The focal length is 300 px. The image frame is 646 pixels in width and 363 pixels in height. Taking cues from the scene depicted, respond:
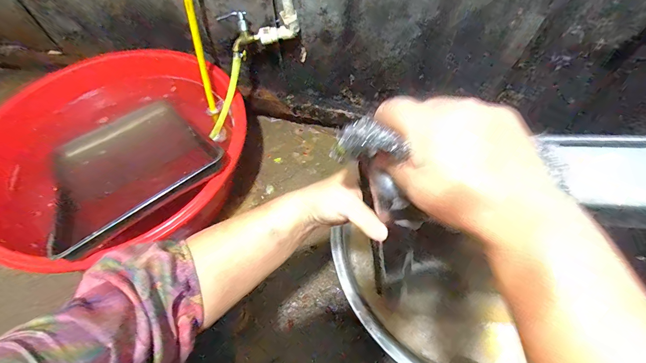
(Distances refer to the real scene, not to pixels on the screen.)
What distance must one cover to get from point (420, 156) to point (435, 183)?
0.019 meters

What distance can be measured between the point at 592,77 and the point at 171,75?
47.33 inches

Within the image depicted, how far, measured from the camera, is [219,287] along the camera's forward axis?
1.043ft

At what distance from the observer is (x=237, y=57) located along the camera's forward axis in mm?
799

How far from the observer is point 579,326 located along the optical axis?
0.167 metres

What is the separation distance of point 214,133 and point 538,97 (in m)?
0.885

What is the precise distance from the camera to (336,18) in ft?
2.498

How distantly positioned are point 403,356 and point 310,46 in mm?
792

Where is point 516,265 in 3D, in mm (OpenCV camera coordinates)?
(106, 46, 164)

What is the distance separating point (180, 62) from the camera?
3.302ft

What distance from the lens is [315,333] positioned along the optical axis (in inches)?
31.27

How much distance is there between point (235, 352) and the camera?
74.2 cm

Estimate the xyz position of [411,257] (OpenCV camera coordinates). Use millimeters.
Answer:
(208, 179, 708)

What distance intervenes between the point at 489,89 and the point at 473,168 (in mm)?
754

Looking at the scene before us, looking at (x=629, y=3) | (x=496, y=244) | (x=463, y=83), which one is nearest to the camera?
(x=496, y=244)

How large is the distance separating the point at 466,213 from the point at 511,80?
0.768 meters

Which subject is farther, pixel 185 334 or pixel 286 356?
pixel 286 356

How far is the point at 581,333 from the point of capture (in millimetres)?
166

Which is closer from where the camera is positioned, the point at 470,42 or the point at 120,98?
the point at 470,42

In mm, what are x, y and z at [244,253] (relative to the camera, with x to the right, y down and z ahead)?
(-83, 77, 321)

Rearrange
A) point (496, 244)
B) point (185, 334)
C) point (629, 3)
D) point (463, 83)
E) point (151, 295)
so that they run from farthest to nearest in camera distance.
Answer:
1. point (463, 83)
2. point (629, 3)
3. point (185, 334)
4. point (151, 295)
5. point (496, 244)

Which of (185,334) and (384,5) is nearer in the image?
(185,334)

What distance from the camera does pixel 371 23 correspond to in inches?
29.88
